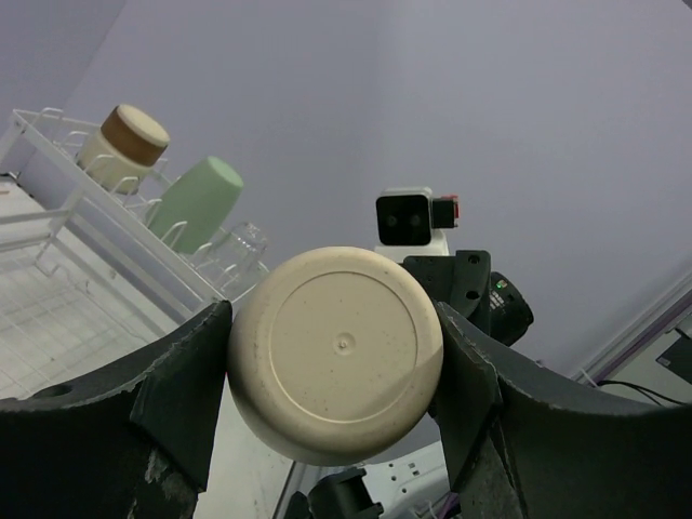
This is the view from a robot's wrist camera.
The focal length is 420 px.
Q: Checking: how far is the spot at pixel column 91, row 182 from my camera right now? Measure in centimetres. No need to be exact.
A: It's about 44 centimetres away.
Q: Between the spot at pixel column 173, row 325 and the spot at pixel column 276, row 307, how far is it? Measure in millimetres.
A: Somewhere around 721 millimetres.
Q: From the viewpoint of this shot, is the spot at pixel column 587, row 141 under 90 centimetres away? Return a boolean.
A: true
